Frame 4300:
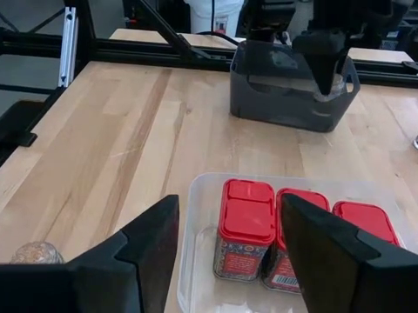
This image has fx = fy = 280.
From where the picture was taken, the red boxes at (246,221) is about 238mm away.
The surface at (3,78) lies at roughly 2099mm from the camera.
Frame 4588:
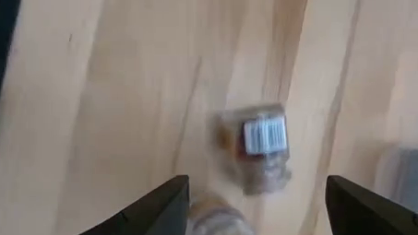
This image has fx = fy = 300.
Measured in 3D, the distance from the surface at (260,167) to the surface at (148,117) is 81mm.
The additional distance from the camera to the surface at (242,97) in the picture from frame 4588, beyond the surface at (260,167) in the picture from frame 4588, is 30mm.
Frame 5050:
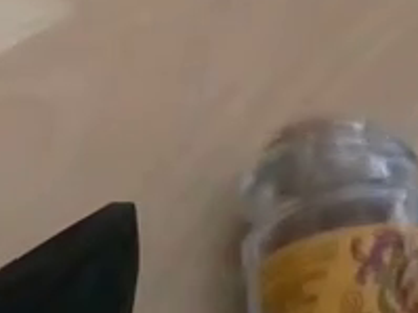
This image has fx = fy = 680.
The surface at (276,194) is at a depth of 134mm.
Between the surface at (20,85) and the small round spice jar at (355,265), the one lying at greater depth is the surface at (20,85).
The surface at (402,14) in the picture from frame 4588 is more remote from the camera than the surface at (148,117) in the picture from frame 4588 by 44mm.
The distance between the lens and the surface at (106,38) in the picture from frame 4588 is 198mm.
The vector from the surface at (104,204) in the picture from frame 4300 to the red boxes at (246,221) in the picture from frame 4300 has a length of 192mm.
